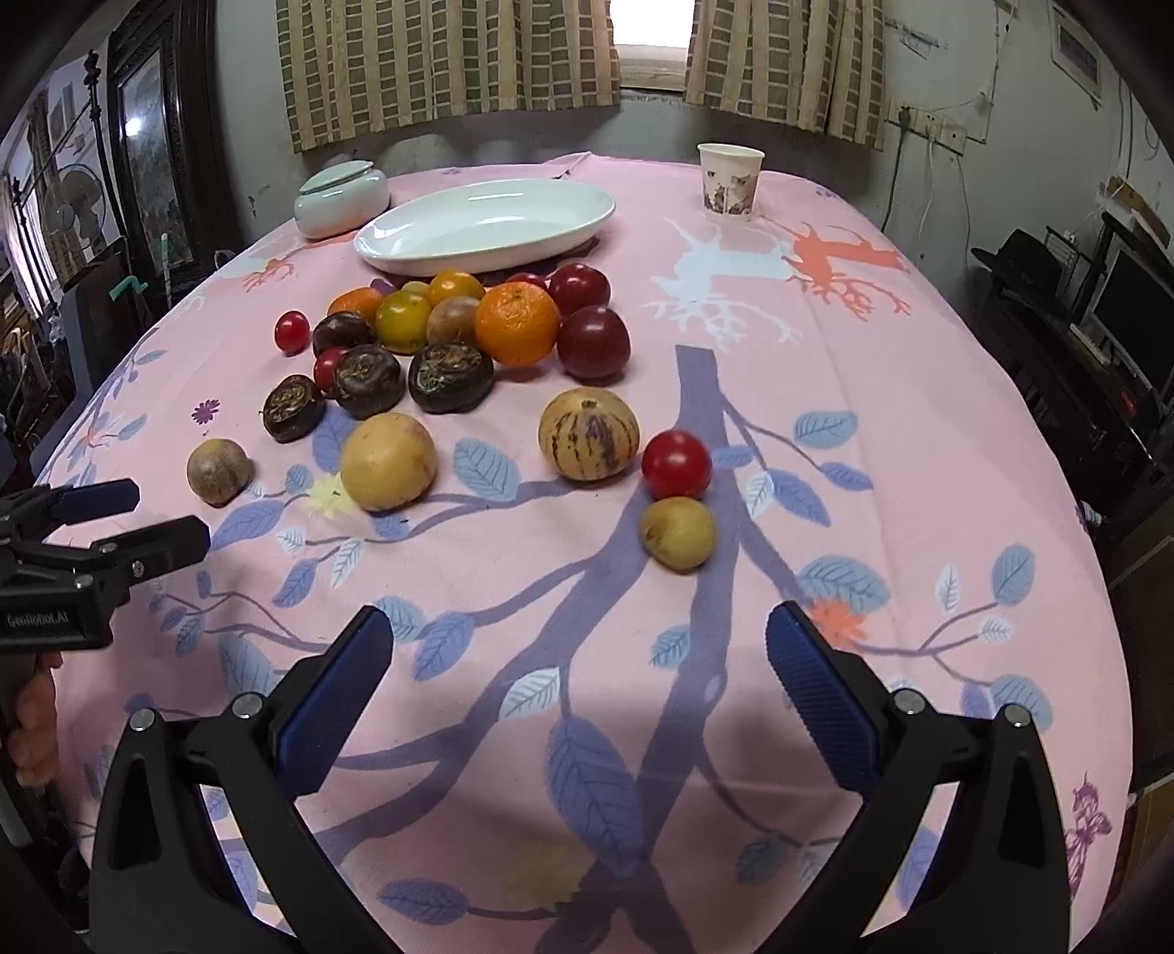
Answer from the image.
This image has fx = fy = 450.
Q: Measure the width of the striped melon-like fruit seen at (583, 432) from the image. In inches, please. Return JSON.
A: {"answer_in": 1.6}
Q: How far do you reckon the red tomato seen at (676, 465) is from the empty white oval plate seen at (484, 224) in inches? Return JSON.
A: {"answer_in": 15.2}
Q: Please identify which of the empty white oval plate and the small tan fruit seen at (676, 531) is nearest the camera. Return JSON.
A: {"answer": "small tan fruit"}
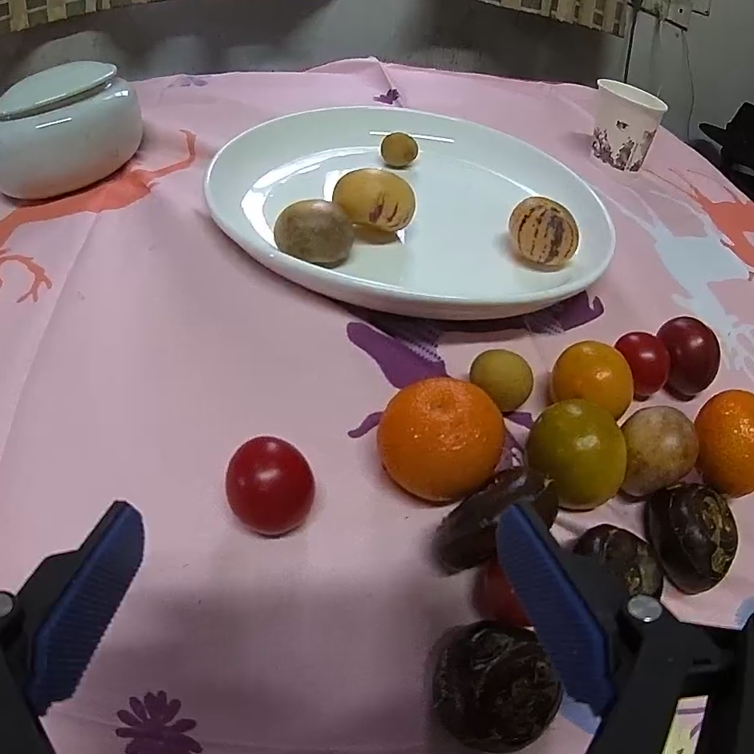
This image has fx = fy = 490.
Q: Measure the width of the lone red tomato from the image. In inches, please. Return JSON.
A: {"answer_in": 1.3}
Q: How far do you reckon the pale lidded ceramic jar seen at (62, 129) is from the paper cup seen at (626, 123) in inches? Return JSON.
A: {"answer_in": 18.3}
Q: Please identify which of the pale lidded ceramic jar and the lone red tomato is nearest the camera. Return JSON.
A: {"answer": "lone red tomato"}
